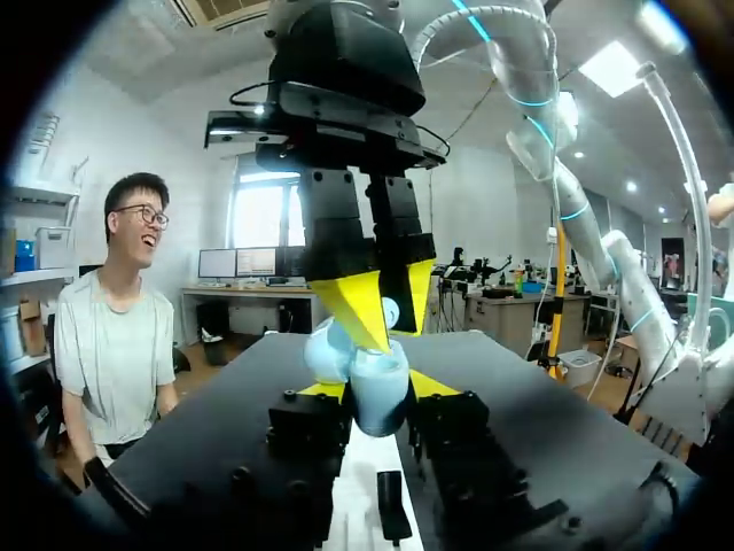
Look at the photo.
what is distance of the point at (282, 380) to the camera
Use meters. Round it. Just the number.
0.41
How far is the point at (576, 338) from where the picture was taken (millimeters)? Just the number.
1536
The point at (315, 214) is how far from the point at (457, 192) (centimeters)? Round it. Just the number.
307
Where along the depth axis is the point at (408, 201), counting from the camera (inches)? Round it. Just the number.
5
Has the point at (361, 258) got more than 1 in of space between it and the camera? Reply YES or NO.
YES
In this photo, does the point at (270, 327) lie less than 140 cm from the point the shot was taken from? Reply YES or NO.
NO
